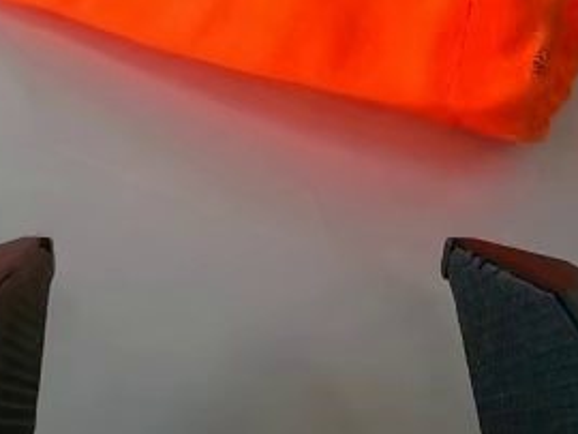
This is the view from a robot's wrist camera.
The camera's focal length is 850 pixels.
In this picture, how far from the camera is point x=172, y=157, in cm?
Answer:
14.3
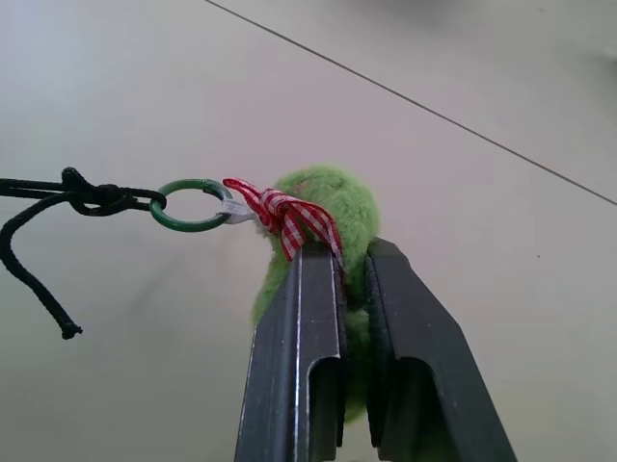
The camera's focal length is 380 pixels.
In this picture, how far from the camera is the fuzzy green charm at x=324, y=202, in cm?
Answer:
9.3
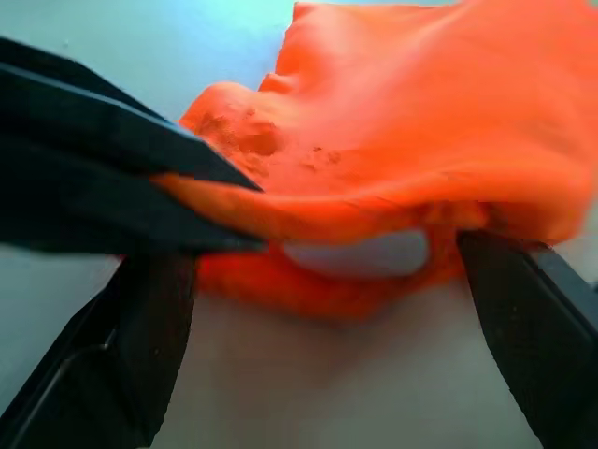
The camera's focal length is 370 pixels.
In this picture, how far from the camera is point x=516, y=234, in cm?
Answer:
7.7
